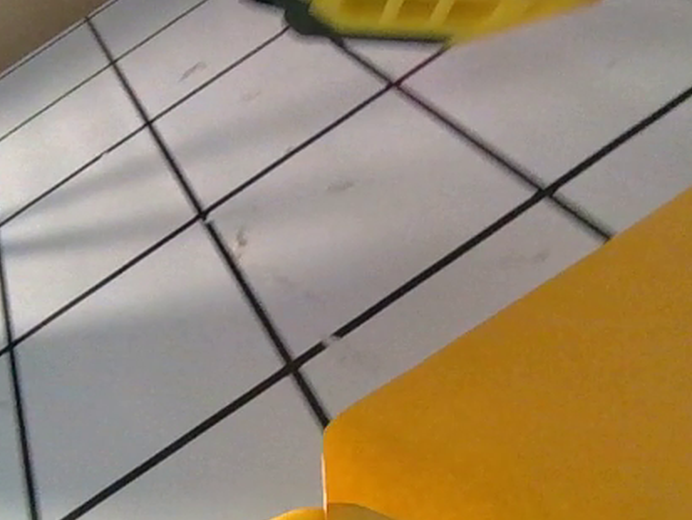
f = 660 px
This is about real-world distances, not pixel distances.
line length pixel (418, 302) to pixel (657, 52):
12.9 centimeters.
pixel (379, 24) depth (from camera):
14.9 centimeters.
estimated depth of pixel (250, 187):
28.3 centimeters.
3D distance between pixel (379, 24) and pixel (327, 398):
10.7 centimeters.
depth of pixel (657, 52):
24.5 centimeters.
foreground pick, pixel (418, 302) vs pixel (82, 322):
Pixel (418, 302).
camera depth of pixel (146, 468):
20.7 centimeters.
